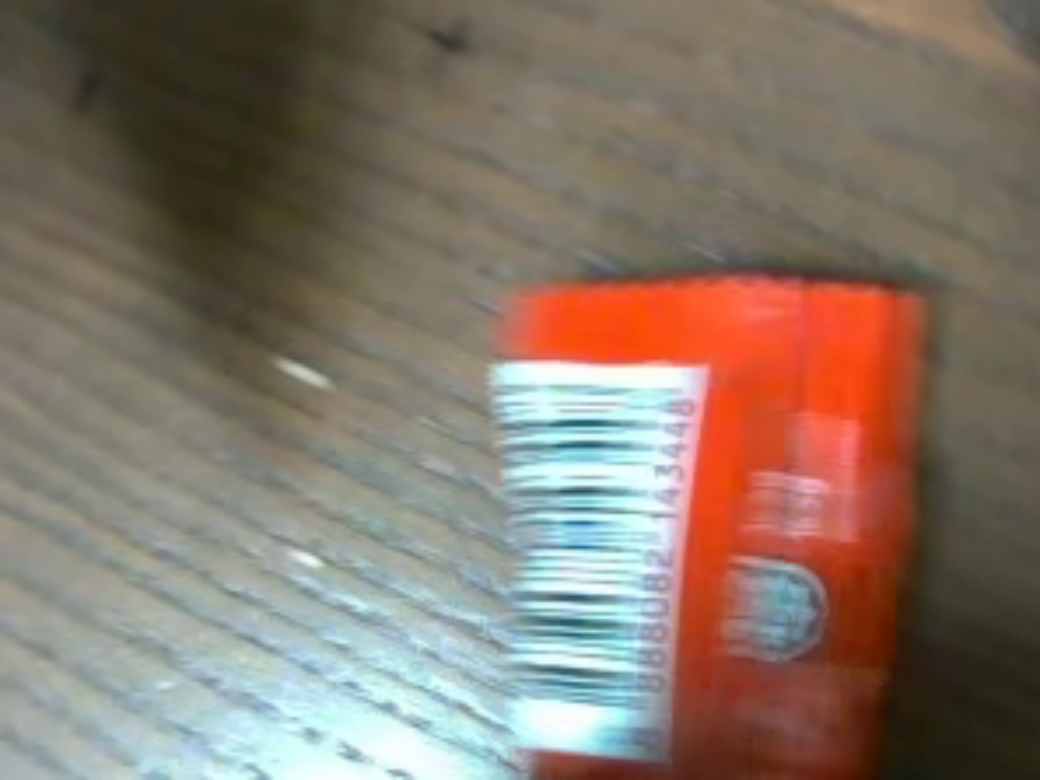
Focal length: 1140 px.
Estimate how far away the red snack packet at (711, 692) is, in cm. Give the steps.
Actual size ≈ 3.0 cm
Endpoints: (516, 692), (880, 692)
Size in the image = 880 − 516 = 364 px
Distance = focal length × actual size / size in the image = 1140 × 3.0 / 364 = 9.4 cm
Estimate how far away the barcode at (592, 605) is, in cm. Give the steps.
Actual size ≈ 3.2 cm
Endpoints: (588, 752), (600, 364)
Size in the image = √((600 − 588)² + (752 − 364)²) = 388 px
Distance = focal length × actual size / size in the image = 1140 × 3.2 / 388 = 9.4 cm
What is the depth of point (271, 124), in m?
0.113
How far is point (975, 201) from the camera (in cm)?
10.5
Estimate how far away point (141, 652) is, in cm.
10.9
